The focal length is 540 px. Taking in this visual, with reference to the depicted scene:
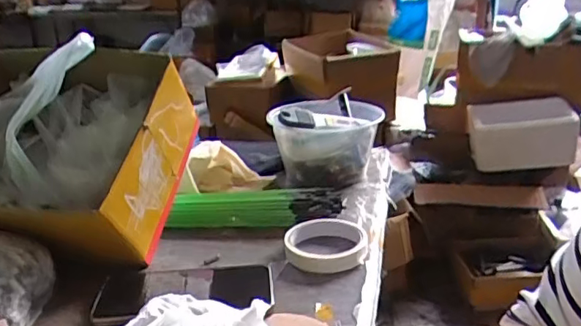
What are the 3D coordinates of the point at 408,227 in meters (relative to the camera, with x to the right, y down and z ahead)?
(0.352, 0.193, 1.616)

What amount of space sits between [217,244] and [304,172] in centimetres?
17.7

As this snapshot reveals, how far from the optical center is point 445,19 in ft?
7.37

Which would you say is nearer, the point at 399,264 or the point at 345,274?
the point at 345,274

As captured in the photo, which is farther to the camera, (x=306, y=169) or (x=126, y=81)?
(x=306, y=169)

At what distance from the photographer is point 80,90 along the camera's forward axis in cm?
62.6

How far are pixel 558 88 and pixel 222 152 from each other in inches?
50.95

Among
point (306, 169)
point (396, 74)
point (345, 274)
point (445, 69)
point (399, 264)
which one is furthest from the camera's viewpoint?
point (445, 69)

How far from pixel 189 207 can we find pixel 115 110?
14.6 cm

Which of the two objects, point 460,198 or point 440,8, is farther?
point 440,8

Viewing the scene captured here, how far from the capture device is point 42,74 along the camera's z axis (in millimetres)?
555

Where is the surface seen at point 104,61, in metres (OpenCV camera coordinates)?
(-0.200, -0.109, 0.582)

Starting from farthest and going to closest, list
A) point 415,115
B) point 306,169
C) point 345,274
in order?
point 415,115 > point 306,169 > point 345,274

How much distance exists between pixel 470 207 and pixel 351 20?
2.470ft

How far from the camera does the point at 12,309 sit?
0.46 meters

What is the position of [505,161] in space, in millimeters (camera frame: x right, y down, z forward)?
(650, -6, 1638)

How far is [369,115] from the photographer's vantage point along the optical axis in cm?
74.4

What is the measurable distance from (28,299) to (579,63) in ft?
5.38

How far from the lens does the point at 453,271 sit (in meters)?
1.69

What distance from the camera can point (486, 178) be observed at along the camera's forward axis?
1626mm

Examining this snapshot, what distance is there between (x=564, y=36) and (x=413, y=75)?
1.839 feet

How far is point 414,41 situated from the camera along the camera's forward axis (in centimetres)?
205.2

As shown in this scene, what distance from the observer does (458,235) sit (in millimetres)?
1684
